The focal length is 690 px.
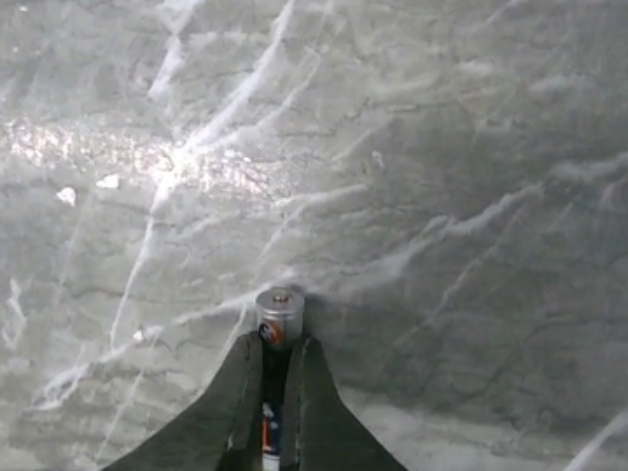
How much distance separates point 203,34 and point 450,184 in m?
0.05

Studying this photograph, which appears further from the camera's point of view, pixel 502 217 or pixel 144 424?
pixel 144 424

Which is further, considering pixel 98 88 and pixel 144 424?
pixel 144 424

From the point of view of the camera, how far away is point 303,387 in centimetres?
10.8

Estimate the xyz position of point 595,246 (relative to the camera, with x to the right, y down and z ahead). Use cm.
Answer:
(5.3, 0.2, 13.0)

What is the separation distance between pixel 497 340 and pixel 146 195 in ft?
0.26

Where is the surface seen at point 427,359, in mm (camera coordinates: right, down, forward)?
(24, 27, 146)

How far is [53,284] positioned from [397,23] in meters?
0.10

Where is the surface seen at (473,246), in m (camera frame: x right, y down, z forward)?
(0.031, 0.002, 0.134)

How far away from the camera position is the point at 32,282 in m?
0.16

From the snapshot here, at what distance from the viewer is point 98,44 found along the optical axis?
0.13 metres

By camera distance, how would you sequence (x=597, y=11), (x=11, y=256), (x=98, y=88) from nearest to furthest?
1. (x=597, y=11)
2. (x=98, y=88)
3. (x=11, y=256)

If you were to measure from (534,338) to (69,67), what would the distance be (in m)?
0.11

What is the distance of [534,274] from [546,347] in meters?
0.02

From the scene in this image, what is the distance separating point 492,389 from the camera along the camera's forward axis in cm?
14.6

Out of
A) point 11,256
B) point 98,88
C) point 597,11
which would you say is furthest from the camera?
point 11,256

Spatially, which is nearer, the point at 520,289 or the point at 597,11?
the point at 597,11

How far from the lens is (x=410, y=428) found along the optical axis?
154mm

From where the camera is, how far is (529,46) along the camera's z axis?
118 mm

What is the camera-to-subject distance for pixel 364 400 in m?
0.15

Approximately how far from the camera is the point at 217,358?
0.16m

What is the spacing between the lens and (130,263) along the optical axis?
150mm

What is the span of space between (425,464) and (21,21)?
0.13 meters
